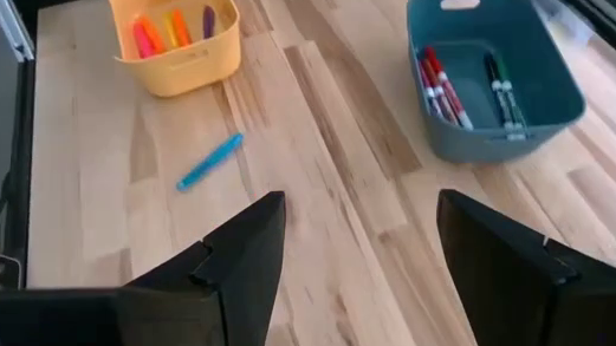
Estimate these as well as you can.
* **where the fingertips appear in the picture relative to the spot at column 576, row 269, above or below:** Above.
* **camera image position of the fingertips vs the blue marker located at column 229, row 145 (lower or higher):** Lower.
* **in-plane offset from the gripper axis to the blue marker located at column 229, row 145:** 0.123 m left / 0.101 m down.
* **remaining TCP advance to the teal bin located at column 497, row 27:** 0.403 m.
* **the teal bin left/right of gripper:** Right.
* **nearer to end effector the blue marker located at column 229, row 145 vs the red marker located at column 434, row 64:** The blue marker.
